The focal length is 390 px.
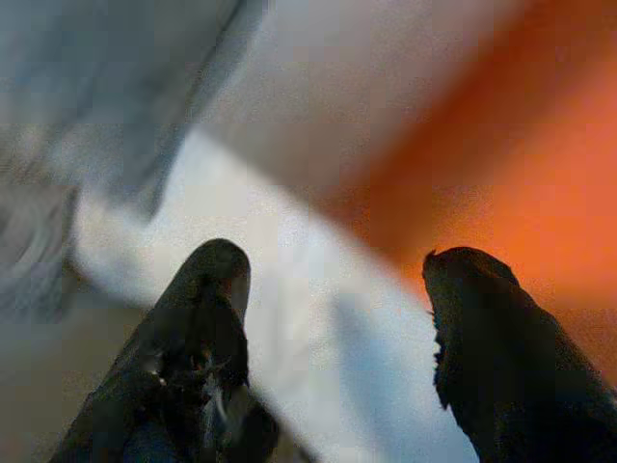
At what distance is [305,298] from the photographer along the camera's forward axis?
0.196 m

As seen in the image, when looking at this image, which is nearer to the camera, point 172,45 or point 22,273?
point 172,45

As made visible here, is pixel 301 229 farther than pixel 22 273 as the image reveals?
No

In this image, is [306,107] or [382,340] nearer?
[382,340]

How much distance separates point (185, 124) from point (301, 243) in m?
0.129

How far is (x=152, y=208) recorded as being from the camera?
273mm

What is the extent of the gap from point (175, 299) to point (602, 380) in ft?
0.240

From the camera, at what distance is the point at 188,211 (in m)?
0.249

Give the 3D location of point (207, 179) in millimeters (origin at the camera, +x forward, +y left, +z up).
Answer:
(243, 63, 29)

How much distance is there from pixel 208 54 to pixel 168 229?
12.1 centimetres

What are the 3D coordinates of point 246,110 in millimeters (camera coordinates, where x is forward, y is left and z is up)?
(239, 38, 71)

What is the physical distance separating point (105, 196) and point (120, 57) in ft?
0.296

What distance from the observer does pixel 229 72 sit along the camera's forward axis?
10.03 inches

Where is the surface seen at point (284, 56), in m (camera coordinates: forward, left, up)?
(0.235, 0.014, 0.103)

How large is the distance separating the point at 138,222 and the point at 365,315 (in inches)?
7.39

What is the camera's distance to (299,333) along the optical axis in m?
0.197

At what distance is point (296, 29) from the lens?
0.778ft

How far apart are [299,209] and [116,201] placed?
0.456 ft

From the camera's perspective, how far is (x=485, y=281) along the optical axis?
0.264 ft

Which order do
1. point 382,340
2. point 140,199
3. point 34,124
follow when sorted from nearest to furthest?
point 382,340
point 34,124
point 140,199

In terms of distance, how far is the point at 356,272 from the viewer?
0.600 feet

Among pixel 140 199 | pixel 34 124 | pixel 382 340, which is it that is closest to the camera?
pixel 382 340

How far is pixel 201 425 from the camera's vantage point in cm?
6.1
